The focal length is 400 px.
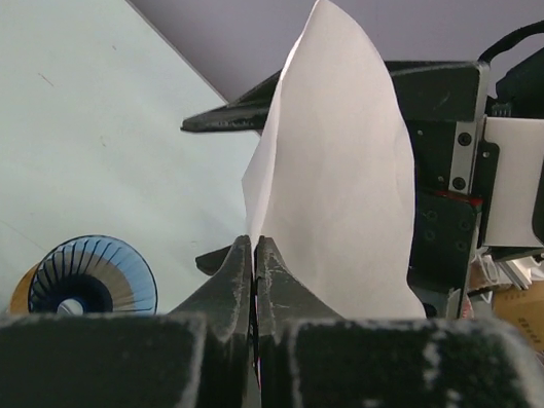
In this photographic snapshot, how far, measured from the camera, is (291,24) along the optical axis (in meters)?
0.700

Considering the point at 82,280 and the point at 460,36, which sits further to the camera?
the point at 460,36

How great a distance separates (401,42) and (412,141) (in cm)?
53.3

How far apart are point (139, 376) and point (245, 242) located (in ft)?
0.350

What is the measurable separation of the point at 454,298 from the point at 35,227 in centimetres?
46.0

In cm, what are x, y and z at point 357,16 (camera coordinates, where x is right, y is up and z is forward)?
(13.9, 30.6, 65.4)

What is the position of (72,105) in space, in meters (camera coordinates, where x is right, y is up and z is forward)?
(-0.284, 0.141, 0.559)

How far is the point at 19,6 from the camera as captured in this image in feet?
1.836

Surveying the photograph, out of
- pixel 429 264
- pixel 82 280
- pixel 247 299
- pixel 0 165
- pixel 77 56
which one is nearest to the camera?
pixel 247 299

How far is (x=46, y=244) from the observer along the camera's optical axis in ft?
1.540

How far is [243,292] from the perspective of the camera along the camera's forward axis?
0.308 ft

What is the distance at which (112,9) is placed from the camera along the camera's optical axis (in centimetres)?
67.3

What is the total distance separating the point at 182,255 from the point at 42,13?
0.417m

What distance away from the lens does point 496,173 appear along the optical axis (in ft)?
0.601

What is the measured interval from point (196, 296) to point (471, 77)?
133 mm

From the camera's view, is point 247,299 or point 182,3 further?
point 182,3

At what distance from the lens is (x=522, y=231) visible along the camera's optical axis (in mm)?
187

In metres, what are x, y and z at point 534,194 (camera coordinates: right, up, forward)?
(0.118, 0.004, 0.183)

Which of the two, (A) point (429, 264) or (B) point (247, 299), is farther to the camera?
(A) point (429, 264)

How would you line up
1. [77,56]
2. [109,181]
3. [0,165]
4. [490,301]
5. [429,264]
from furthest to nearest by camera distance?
[490,301]
[77,56]
[109,181]
[0,165]
[429,264]

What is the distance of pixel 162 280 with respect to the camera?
0.551m

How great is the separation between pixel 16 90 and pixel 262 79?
429 millimetres

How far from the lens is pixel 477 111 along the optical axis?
0.162 metres
